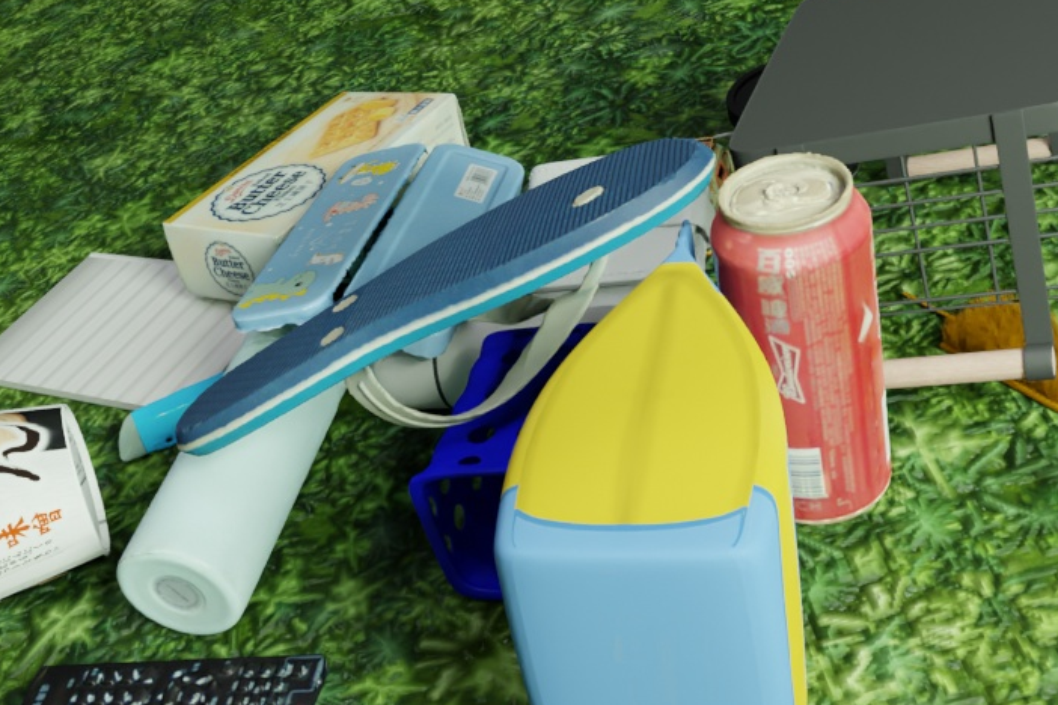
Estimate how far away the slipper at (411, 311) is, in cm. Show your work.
Opposite edges: (181, 420), (713, 152)
True size parallel to the image plane: about 28.4 cm
Size in the image = sqrt((713 - 181)^2 + (420 - 152)^2) = 596 px
Focal length: about 1380 px
Distance = focal length * true size / size in the image = 1380 * 28.4 / 596 = 65.8 cm
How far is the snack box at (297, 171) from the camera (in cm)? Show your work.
Opposite edges: (179, 276), (450, 94)
True size parallel to the image plane: about 22.5 cm
Size in the image = sqrt((450 - 179)^2 + (276 - 94)^2) = 326 px
Distance = focal length * true size / size in the image = 1380 * 22.5 / 326 = 95.2 cm
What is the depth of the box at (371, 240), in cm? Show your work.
Opposite edges: (235, 327), (515, 161)
True size parallel to the image plane: about 18.8 cm
Size in the image = sqrt((515 - 235)^2 + (327 - 161)^2) = 326 px
Distance = focal length * true size / size in the image = 1380 * 18.8 / 326 = 79.6 cm
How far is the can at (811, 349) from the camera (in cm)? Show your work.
Opposite edges: (779, 154), (826, 523)
True size parallel to the image plane: about 16.5 cm
Size in the image = sqrt((826 - 779)^2 + (523 - 154)^2) = 372 px
Distance = focal length * true size / size in the image = 1380 * 16.5 / 372 = 61.2 cm
